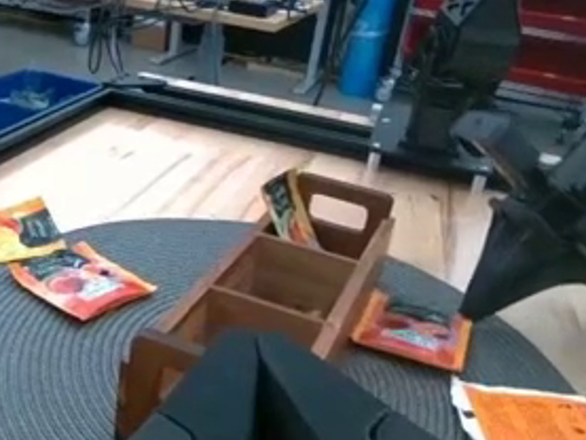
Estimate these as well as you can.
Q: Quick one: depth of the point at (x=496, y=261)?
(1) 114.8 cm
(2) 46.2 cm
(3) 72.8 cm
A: 2
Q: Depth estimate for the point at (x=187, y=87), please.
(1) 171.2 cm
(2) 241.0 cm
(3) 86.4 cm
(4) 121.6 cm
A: 3
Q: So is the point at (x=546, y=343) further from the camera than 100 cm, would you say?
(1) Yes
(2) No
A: 2
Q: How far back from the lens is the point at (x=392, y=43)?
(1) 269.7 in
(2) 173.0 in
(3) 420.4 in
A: 2
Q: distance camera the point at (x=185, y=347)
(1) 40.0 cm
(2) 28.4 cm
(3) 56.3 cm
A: 2
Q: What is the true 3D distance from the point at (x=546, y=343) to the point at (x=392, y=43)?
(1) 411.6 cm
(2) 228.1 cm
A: 1
